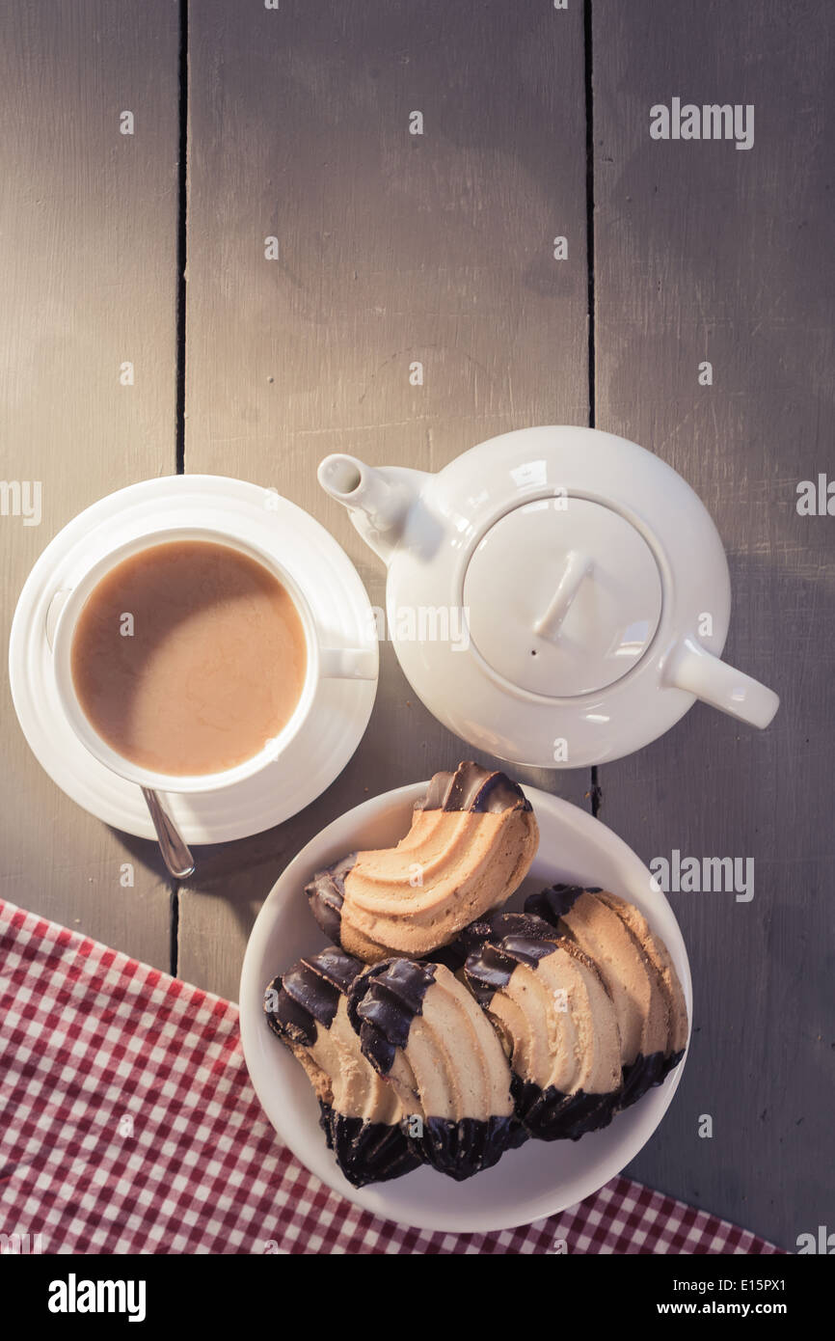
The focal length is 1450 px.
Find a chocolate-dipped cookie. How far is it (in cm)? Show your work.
Position in the image: (339, 1066)
Edges: (299, 962), (385, 1179)
Size in pixels = √((385 − 299)² + (1179 − 962)²) = 233 px
Physical size ≈ 9.6 cm
Depth = focal length × physical size / size in pixels = 1450 × 9.6 / 233 = 59.7 cm
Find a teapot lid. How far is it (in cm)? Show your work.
Position in the image: (562, 597)
Edges: (525, 688), (600, 503)
Size in pixels = √((600 − 525)² + (688 − 503)²) = 200 px
Physical size ≈ 7.1 cm
Depth = focal length × physical size / size in pixels = 1450 × 7.1 / 200 = 51.5 cm
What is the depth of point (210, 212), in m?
0.688
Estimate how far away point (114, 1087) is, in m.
0.668
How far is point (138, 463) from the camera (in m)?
0.682
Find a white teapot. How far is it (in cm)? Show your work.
Position in the image: (552, 593)
Edges: (319, 468), (773, 714)
Size in pixels = √((773 − 319)² + (714 − 468)²) = 516 px
Physical size ≈ 18.7 cm
Depth = focal length × physical size / size in pixels = 1450 × 18.7 / 516 = 52.5 cm
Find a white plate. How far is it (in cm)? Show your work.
Position in the image: (522, 1168)
Edges: (409, 786), (490, 1228)
Size in pixels = √((490 − 409)² + (1228 − 786)²) = 449 px
Physical size ≈ 19.2 cm
Depth = focal length × physical size / size in pixels = 1450 × 19.2 / 449 = 62.0 cm
